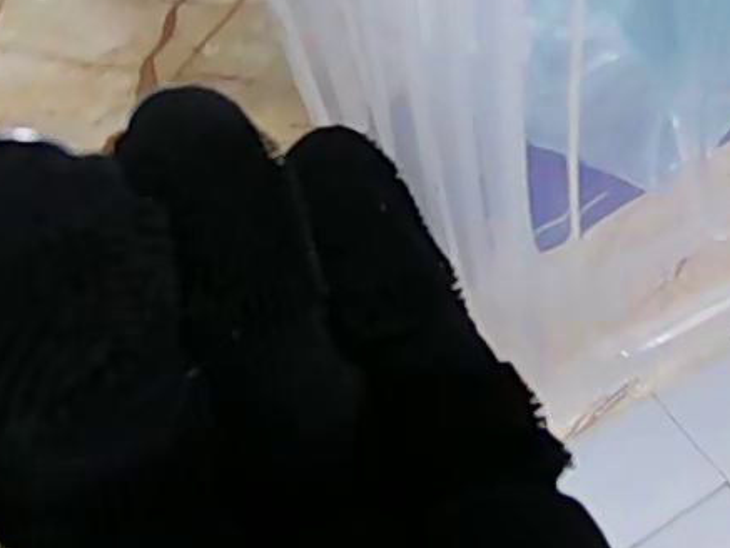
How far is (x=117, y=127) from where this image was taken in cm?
18.2

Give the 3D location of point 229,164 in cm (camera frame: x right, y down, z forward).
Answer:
(-1.5, -1.2, 9.7)

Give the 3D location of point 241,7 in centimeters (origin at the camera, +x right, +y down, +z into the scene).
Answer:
(-2.4, -5.3, 17.7)

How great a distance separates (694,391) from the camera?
41.0 centimetres

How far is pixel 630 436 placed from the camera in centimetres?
40.1

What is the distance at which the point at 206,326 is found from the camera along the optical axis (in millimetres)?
93

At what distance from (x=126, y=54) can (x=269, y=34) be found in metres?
0.030

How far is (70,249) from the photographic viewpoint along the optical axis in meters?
0.080

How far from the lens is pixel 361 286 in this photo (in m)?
0.107

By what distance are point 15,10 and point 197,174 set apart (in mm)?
81

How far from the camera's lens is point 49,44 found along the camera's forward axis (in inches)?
6.42

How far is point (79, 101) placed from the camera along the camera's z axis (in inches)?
6.84

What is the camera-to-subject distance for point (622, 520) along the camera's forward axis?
0.382 metres

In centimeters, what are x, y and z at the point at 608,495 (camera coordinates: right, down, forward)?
(10.1, 9.2, 38.8)
